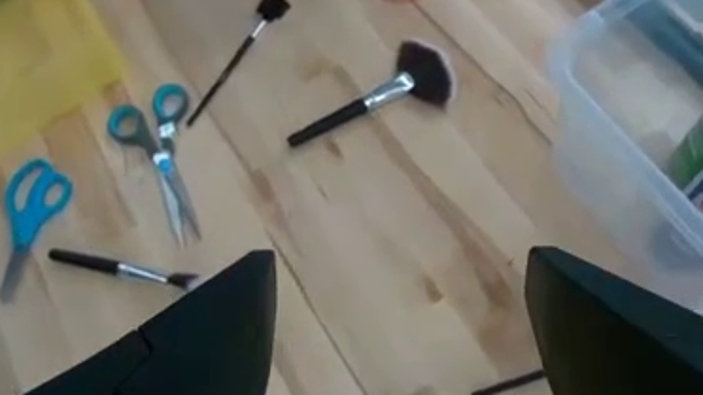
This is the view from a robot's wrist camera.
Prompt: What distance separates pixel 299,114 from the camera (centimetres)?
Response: 53.2

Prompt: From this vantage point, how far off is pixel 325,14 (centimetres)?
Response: 56.9

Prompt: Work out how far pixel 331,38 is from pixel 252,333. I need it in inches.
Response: 19.6

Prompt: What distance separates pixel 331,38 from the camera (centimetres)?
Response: 55.8

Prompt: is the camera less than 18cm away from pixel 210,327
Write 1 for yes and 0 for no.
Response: 1

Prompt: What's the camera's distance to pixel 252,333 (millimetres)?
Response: 87

